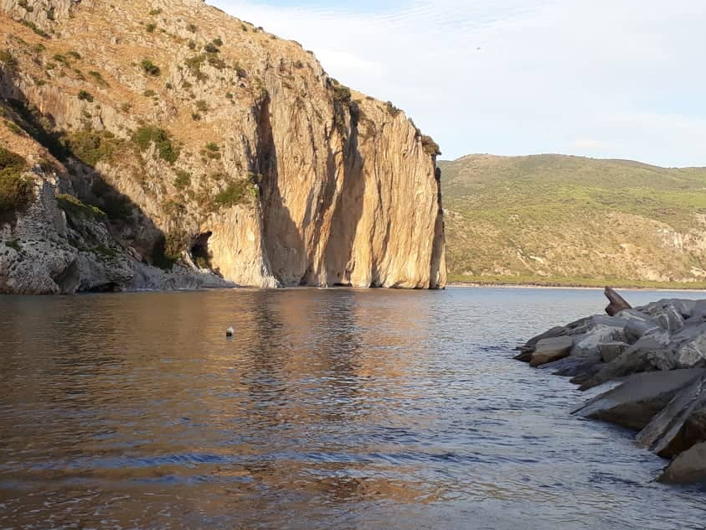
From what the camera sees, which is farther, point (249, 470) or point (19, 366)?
point (19, 366)

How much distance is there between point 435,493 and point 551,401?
9.75 m

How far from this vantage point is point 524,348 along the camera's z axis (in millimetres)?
32387

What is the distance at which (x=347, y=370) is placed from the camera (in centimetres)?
2360

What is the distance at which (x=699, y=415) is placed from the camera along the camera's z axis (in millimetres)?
13583

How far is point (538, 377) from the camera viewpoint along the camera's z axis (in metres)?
24.9

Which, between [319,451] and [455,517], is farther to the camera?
[319,451]

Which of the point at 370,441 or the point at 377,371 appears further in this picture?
the point at 377,371

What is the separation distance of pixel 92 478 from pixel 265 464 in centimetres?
249

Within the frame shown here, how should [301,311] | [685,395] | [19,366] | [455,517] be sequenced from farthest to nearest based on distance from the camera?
1. [301,311]
2. [19,366]
3. [685,395]
4. [455,517]

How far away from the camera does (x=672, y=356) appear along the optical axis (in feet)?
64.2

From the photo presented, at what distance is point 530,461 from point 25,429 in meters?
7.94

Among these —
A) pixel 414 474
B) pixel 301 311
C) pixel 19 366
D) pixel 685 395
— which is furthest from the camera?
pixel 301 311

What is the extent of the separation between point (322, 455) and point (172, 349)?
48.2ft

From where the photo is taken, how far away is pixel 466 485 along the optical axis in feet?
38.0

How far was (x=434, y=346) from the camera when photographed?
3284 centimetres

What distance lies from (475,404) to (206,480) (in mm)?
9226

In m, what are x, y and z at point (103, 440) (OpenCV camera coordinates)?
(-3.84, 2.69, 12.74)

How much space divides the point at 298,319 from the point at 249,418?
2842 centimetres

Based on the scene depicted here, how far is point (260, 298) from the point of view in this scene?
6570cm

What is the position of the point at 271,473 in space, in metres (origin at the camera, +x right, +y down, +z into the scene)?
(-1.12, 2.79, 11.45)

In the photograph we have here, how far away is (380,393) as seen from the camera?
19.5m

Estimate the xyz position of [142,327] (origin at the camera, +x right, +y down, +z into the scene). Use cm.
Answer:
(-868, 258, 3401)
